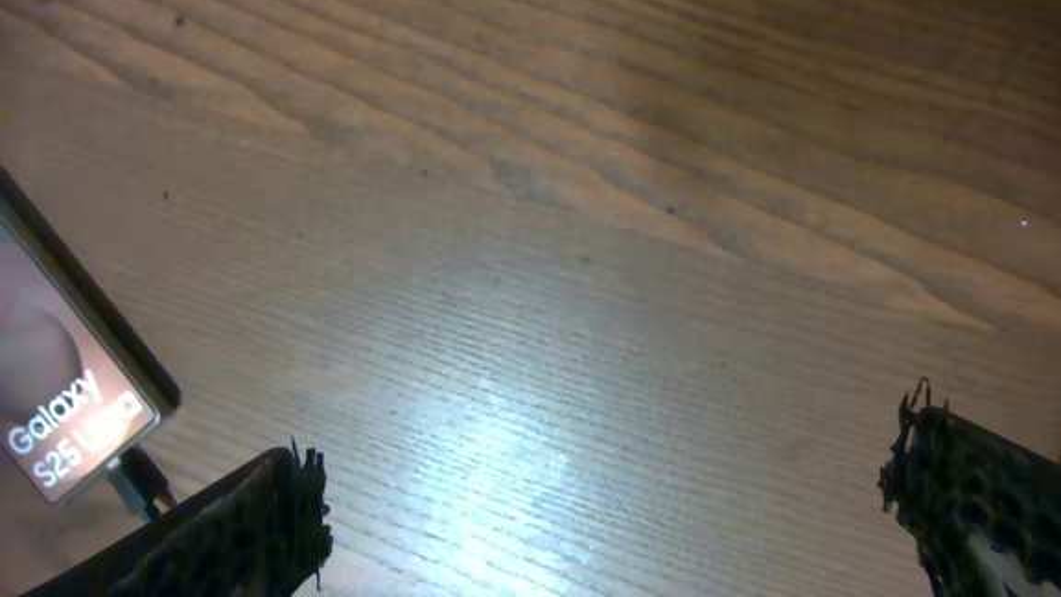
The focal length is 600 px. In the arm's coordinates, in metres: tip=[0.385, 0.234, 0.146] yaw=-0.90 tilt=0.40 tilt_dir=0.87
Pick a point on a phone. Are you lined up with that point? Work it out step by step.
Phone: at (87, 387)
Where the gripper would land: (616, 335)
Gap right in the image ≈ -0.238 m
Gap up in the image ≈ -0.028 m
Image right, in the arm's axes = (cos(yaw), sin(yaw)) = (cos(-0.90), sin(-0.90)) = (0.622, -0.783)
Image up, in the arm's axes = (-sin(yaw), cos(yaw)) = (0.783, 0.622)
Move = gap right * image right + gap up * image up = -0.238 * (0.622, -0.783) + (-0.028) * (0.783, 0.622) = (-0.170, 0.169) m
New position = tip + move = (0.385, 0.234) + (-0.170, 0.169) = (0.215, 0.403) m
Length of the move = sqrt((-0.170)^2 + 0.169^2) = 0.240 m
Lined up (within 0.02 m)? 0.240 >= 0.02, so no
